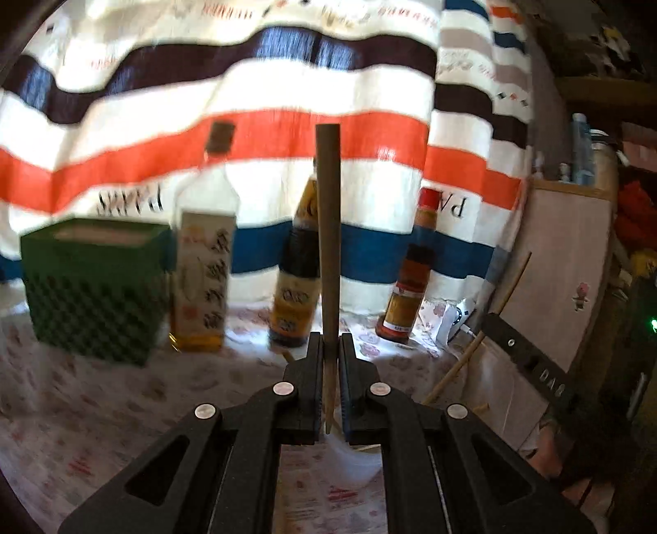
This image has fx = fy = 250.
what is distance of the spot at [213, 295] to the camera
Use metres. 0.250 m
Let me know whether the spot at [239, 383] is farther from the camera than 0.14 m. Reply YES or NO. YES
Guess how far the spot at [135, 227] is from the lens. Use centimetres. 24.2 cm
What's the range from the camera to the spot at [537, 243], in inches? 12.3 in
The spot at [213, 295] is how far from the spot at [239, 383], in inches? 4.3 in
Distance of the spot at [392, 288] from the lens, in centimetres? 31.3 cm
